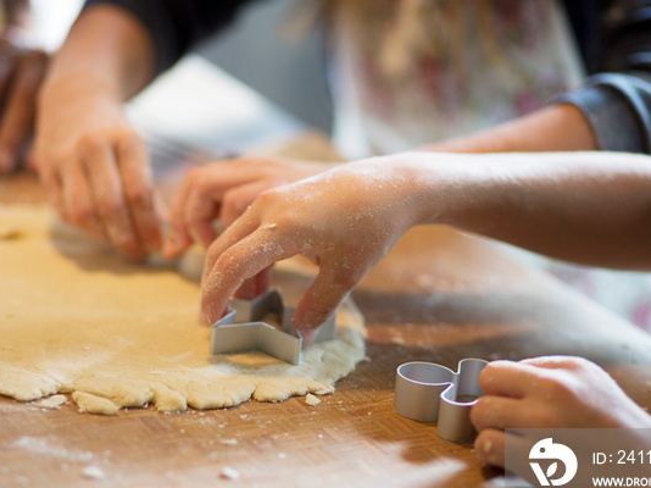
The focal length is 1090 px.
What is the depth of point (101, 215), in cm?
67.7
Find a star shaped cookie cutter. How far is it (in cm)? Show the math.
Position in the image: (261, 332)
Endpoints: (211, 327), (334, 332)
Apparent size = sqrt((334 - 211)^2 + (332 - 327)^2) = 123 px
Actual size ≈ 6.5 cm
Distance from the camera = focal length * actual size / apparent size = 1090 * 6.5 / 123 = 57.6 cm
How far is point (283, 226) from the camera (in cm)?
52.9
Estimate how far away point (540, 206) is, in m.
0.602
